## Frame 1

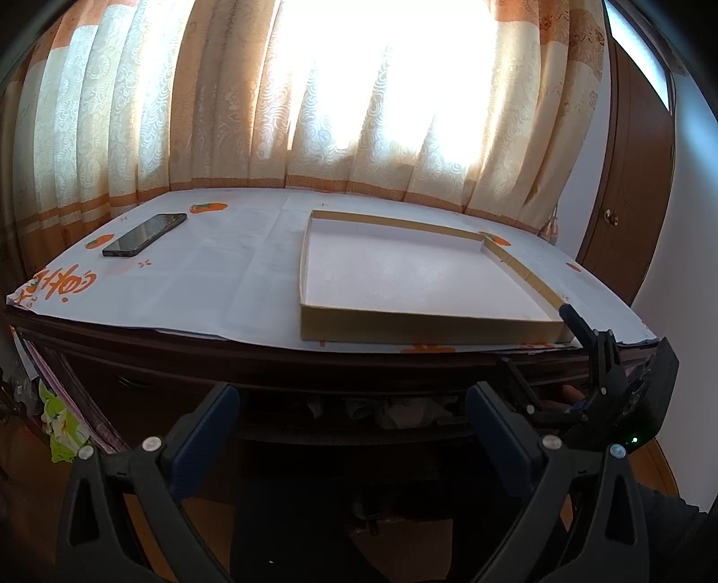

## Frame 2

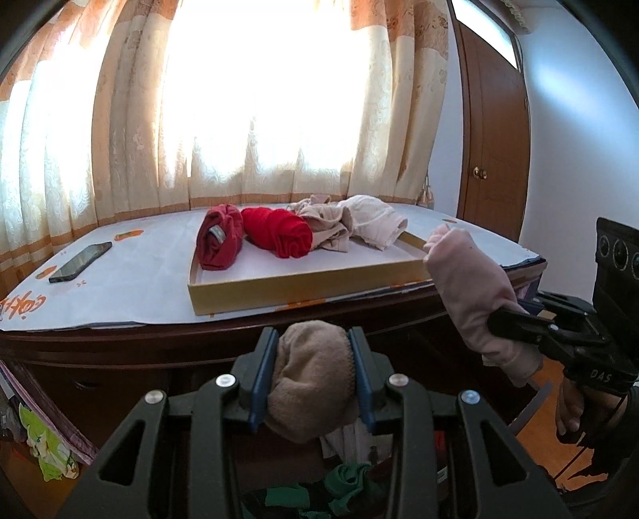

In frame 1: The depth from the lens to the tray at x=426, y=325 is 17.3 cm.
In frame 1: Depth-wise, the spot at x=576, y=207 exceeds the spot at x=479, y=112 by 18.9 cm.
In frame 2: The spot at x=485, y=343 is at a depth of 15.4 cm.
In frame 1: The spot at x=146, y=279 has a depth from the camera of 20.4 cm.
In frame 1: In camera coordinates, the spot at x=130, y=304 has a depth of 17.0 cm.
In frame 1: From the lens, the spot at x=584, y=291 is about 36.5 cm away.
